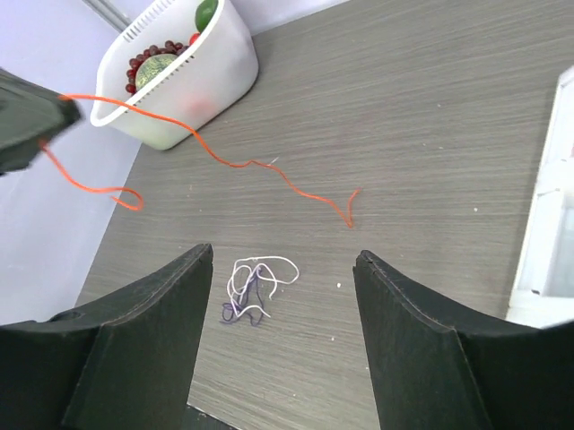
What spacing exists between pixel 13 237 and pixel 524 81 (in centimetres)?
88.6

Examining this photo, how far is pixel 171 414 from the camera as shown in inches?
3.97

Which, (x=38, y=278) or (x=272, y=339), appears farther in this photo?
(x=38, y=278)

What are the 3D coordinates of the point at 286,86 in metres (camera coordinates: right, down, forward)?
(-0.003, -0.227, 0.619)

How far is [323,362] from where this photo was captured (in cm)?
39.4

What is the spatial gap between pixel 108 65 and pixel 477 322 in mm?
884

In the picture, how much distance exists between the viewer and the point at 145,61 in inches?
27.19

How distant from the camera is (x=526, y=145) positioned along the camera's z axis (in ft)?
1.21

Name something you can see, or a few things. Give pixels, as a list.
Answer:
- orange wire [242, 164]

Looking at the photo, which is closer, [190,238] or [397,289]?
[397,289]

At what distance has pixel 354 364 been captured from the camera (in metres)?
0.38

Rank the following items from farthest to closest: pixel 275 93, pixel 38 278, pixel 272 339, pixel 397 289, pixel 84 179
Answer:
1. pixel 84 179
2. pixel 38 278
3. pixel 275 93
4. pixel 272 339
5. pixel 397 289

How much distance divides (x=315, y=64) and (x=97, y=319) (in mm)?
605

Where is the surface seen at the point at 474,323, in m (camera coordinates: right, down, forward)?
(0.038, 0.022, 0.071)

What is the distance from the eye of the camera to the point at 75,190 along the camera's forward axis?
0.78 m

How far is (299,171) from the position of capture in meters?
0.53

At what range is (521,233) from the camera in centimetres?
33.9

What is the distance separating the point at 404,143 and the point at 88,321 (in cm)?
43.6
